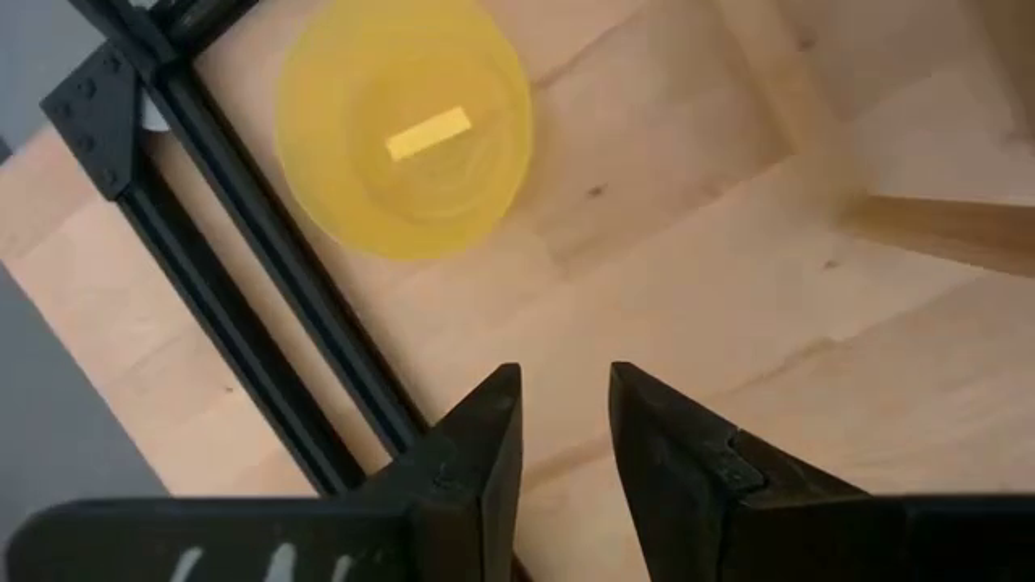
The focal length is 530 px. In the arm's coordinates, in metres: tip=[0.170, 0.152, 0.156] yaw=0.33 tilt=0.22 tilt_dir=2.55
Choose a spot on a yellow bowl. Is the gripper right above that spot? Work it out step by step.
Yellow bowl: pixel (405, 99)
Where the gripper would land: (585, 277)
Offset right in the image ~ -0.090 m
Offset up in the image ~ 0.089 m
Image right, in the arm's axes = (cos(yaw), sin(yaw)) = (cos(0.33), sin(0.33)) = (0.946, 0.324)
Image up, in the arm's axes = (-sin(yaw), cos(yaw)) = (-0.324, 0.946)
Move = offset right * image right + offset up * image up = -0.090 * (0.946, 0.324) + 0.089 * (-0.324, 0.946) = (-0.114, 0.055) m
New position = tip + move = (0.170, 0.152) + (-0.114, 0.055) = (0.056, 0.207) m
Length of the move = sqrt((-0.114)**2 + 0.055**2) = 0.127 m
Lined up (within 0.02 m)? 0.127 >= 0.02, so no
